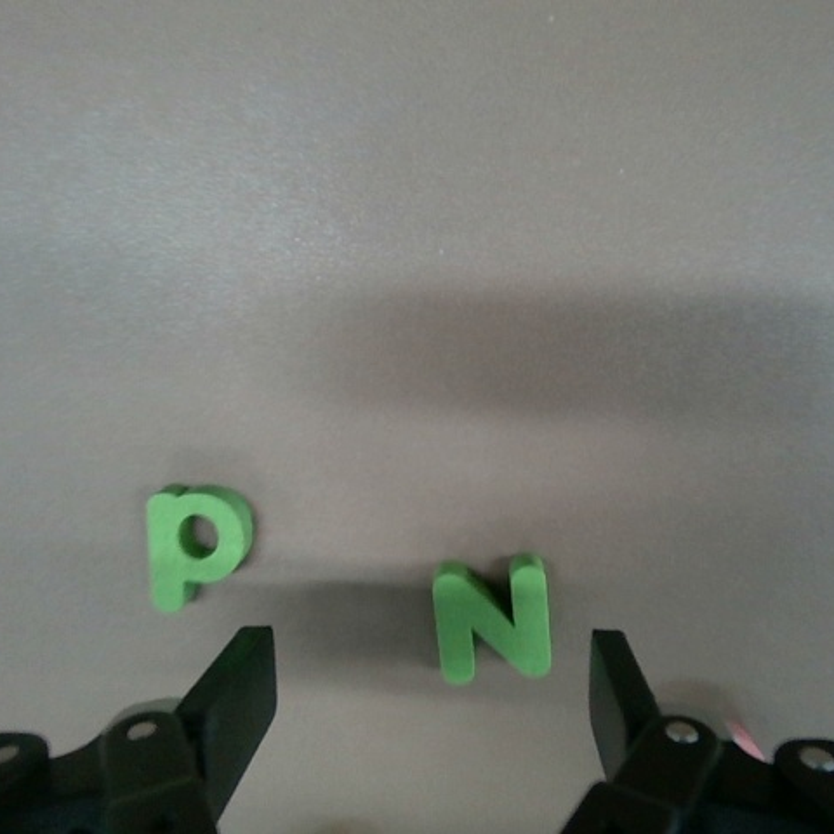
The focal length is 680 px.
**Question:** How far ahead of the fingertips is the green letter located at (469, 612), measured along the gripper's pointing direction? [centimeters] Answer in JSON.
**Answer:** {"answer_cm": 1.4}

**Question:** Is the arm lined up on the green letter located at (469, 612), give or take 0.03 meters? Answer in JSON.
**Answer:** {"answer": true}

